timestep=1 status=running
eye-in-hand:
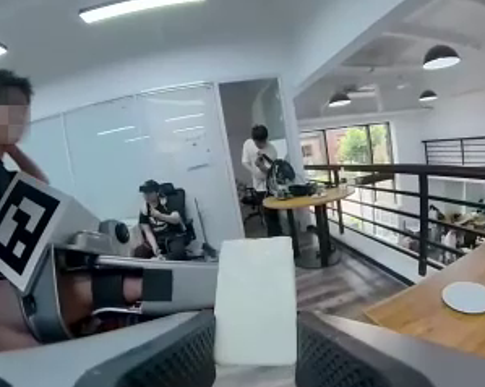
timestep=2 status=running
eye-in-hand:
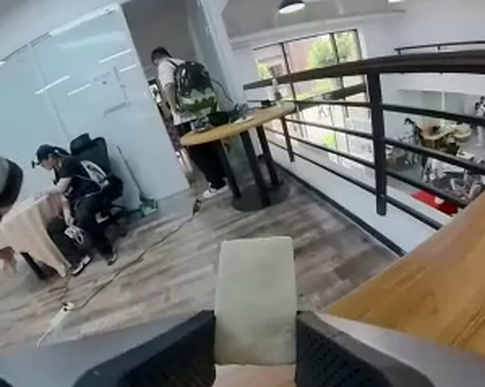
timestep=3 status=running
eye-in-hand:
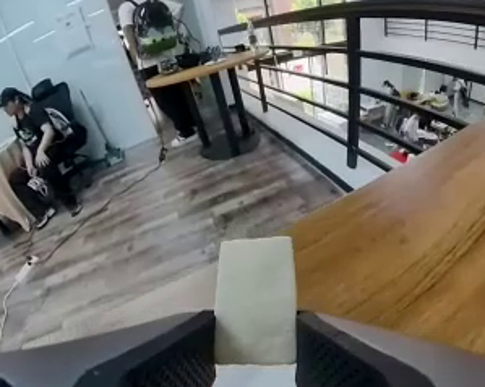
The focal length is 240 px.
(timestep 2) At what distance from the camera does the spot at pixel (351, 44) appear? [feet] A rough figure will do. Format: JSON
{"estimate_ft": 19}
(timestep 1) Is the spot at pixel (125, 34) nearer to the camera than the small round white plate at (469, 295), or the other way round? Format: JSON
{"estimate": "small round white plate at (469, 295)"}
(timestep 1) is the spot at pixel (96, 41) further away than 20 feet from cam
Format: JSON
{"estimate": false}
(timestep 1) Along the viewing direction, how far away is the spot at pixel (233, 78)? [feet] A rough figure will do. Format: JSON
{"estimate_ft": 11}
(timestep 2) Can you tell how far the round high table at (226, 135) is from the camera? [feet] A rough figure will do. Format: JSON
{"estimate_ft": 5}
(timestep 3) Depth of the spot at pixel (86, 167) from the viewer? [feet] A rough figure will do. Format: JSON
{"estimate_ft": 9}
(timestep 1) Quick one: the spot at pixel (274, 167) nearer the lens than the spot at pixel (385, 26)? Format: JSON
{"estimate": false}
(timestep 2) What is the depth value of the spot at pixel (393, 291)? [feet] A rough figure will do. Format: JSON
{"estimate_ft": 1}
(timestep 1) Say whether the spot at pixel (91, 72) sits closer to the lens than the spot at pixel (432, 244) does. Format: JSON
{"estimate": false}
